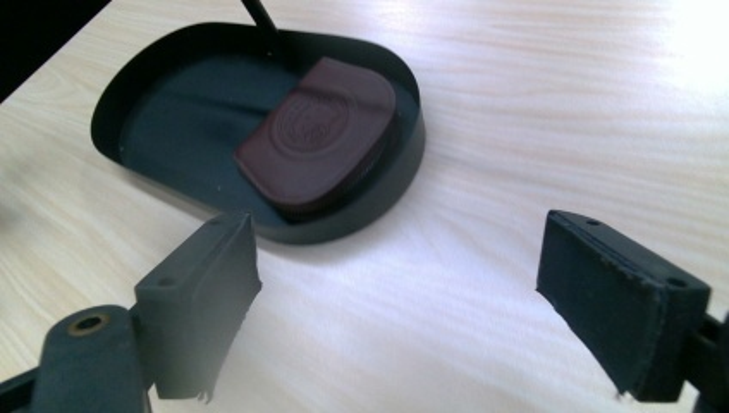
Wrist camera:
- the pouch width (centimeters): 10.7
- Euclidean distance the tray located at column 404, row 178 to the pouch located at column 322, row 131 (centimeters): 6.0
